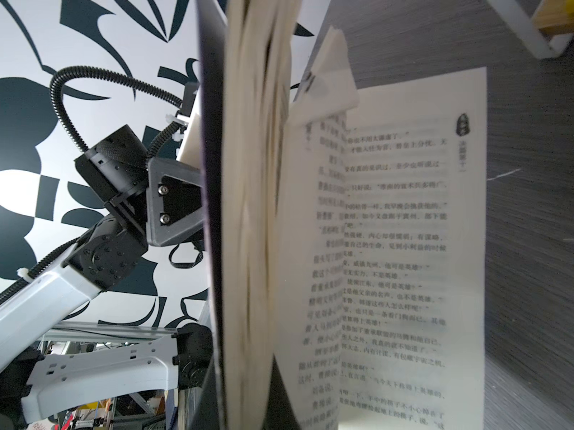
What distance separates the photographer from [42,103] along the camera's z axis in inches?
16.01

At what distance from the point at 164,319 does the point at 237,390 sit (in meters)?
0.809

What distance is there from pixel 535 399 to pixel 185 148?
315mm

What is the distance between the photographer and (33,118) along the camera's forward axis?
1.339ft

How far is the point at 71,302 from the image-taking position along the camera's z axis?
253 mm

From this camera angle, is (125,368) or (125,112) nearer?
(125,368)

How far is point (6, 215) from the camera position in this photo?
1.430ft

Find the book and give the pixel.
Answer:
(389,242)

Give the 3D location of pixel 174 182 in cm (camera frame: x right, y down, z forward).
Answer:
(-9.0, -2.4, 18.0)

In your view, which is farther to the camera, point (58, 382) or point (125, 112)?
point (125, 112)

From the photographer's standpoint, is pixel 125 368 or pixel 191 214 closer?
pixel 191 214

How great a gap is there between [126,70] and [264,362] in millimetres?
597

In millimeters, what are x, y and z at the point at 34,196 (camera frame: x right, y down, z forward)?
(-548, -38, 448)

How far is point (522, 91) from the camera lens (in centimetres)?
23.3

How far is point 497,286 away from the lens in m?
0.215

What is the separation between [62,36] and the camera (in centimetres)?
39.1

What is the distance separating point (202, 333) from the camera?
16.06 inches

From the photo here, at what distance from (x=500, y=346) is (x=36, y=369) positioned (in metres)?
0.525
